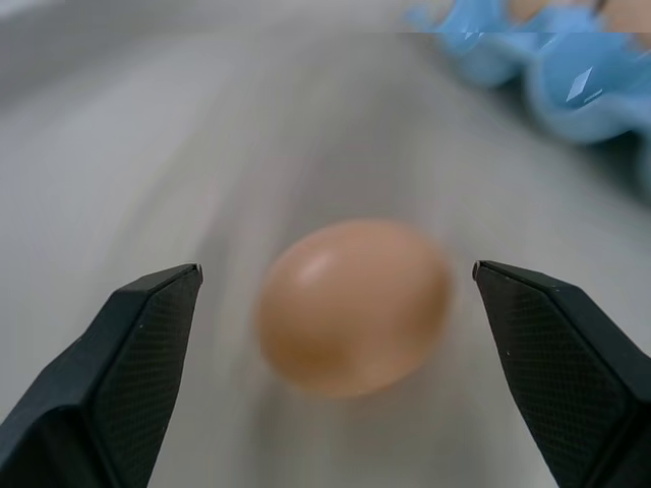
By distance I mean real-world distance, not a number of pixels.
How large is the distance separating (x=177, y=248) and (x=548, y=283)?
114 millimetres

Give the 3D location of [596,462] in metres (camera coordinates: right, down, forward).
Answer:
(0.042, 0.033, 0.060)

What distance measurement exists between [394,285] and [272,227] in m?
0.06

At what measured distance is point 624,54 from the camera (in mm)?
137

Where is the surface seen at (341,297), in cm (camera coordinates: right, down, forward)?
(0.5, 1.3, 9.4)

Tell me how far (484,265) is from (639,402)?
0.04 m

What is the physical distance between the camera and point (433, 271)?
0.330ft

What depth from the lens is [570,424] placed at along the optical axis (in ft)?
0.21

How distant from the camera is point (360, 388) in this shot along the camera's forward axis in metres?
0.09

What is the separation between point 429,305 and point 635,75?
0.375 feet

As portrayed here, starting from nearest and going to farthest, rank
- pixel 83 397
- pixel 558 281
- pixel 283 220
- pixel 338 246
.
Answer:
pixel 83 397, pixel 558 281, pixel 338 246, pixel 283 220

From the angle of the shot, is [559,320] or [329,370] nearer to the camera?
[559,320]

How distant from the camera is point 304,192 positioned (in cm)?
15.2

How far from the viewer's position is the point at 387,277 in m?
0.10

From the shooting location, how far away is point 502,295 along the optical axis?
89 mm

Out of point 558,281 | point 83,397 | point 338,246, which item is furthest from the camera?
point 338,246

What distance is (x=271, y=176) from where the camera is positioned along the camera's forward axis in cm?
16.0

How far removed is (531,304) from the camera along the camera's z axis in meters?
0.08

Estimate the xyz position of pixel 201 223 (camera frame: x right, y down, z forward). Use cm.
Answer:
(-4.3, -0.7, 14.7)

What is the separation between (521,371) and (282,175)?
110 millimetres

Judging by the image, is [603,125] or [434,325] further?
[603,125]

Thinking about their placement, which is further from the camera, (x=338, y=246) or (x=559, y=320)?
(x=338, y=246)
